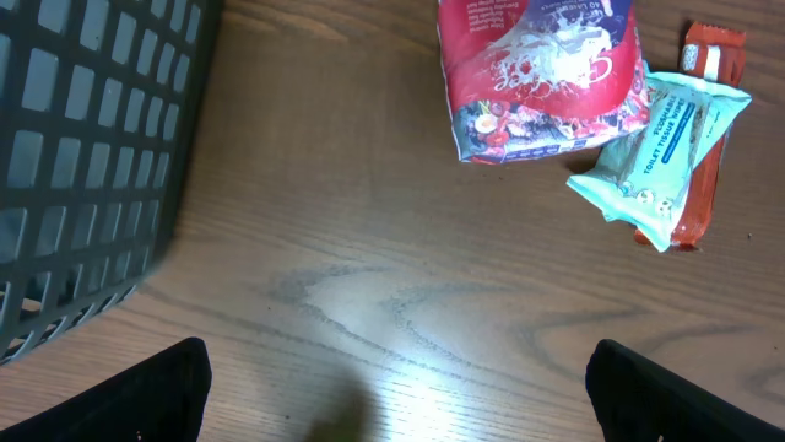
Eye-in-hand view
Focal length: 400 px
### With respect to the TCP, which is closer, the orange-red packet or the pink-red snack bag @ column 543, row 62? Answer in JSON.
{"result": "pink-red snack bag"}

